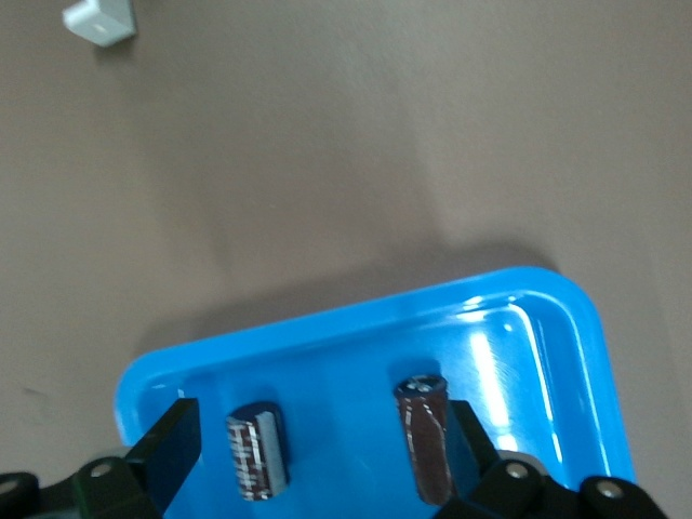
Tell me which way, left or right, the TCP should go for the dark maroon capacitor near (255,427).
left
